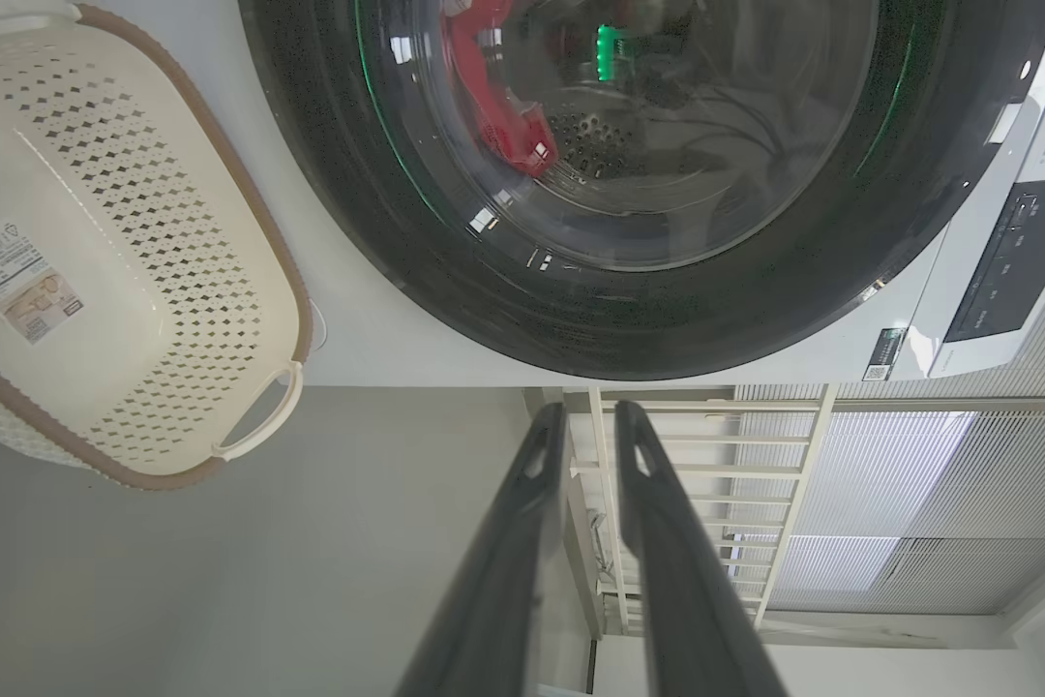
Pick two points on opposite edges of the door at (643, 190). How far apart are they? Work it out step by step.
True size ≈ 46.3 cm
Edges: (315, 190), (973, 190)
Size in pixels = 973 − 315 = 658 px
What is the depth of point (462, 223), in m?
0.38
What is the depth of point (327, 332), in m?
0.50
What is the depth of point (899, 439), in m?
1.81
